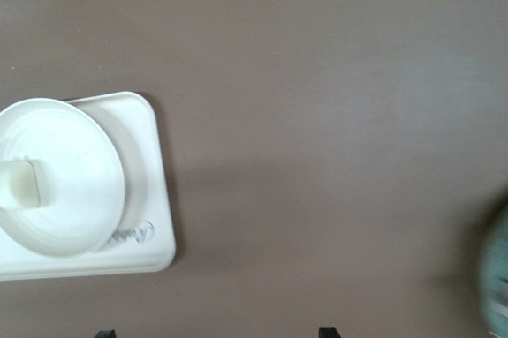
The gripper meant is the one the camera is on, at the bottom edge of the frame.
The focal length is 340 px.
left or right from the fingertips to the plate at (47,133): left
axial distance tip to the plate (meters): 0.271
Wrist image vertical direction from the gripper axis for the plate: up
